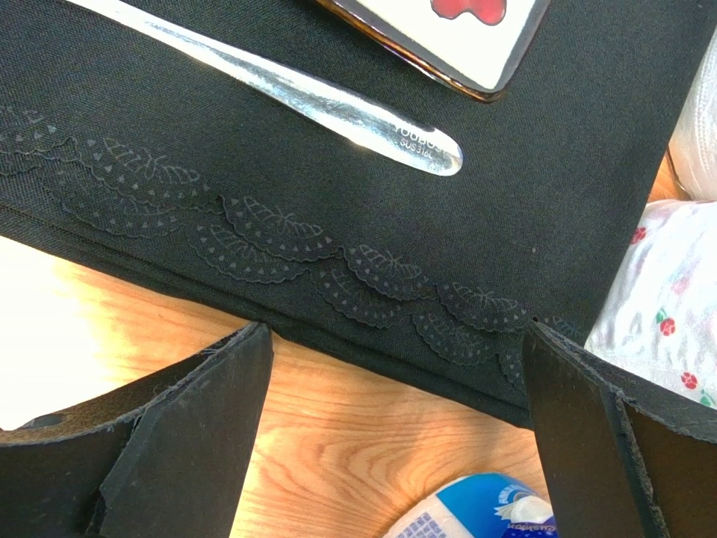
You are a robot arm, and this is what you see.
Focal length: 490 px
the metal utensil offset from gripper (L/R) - 8 mm to the left
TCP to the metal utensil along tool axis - 55 mm
